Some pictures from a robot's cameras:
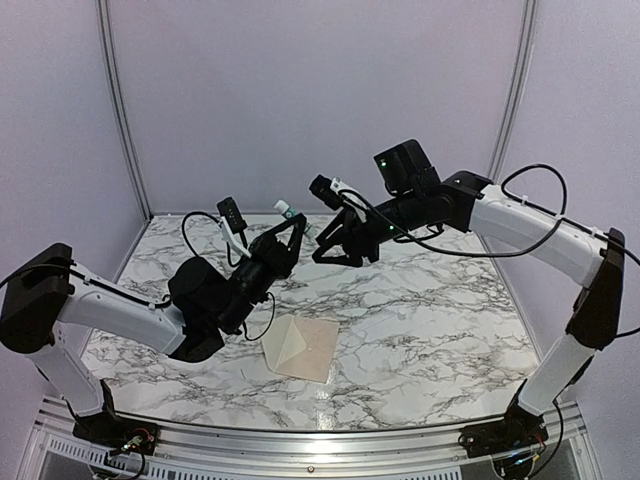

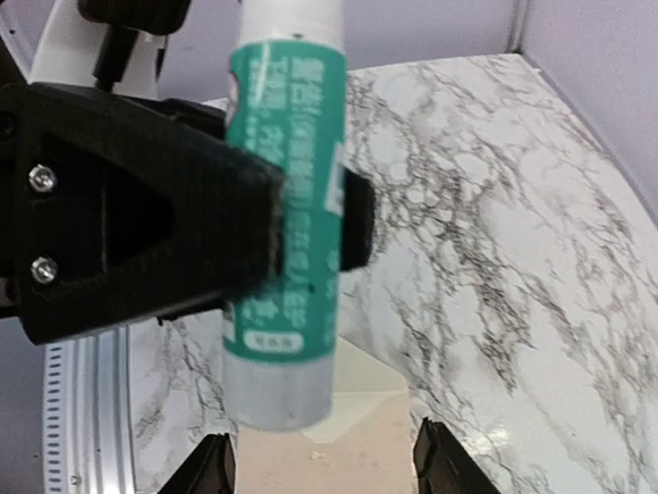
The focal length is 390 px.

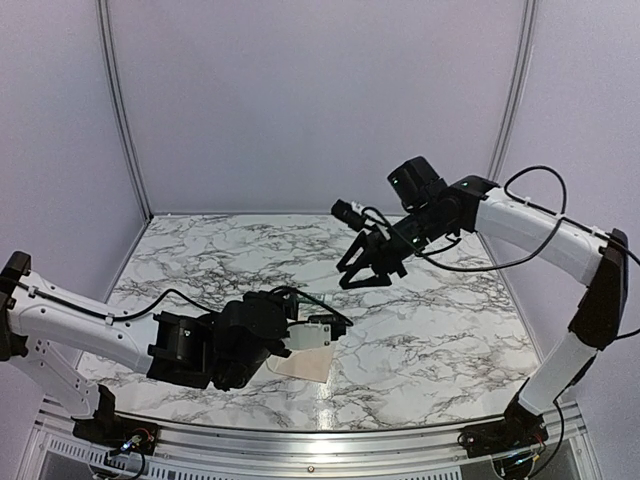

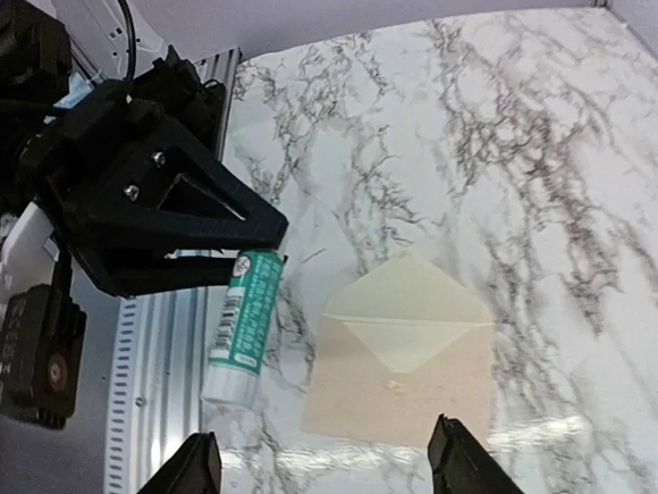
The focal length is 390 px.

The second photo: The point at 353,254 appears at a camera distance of 7.0 cm.
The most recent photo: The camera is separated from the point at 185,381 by 36.9 cm.
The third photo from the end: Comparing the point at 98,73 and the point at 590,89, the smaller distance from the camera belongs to the point at 98,73.
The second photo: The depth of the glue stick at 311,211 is 5.4 cm.
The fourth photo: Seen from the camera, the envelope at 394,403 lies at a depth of 31.4 cm.
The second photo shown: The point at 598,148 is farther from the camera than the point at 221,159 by 45.2 cm.
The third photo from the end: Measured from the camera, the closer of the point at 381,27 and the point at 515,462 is the point at 515,462.
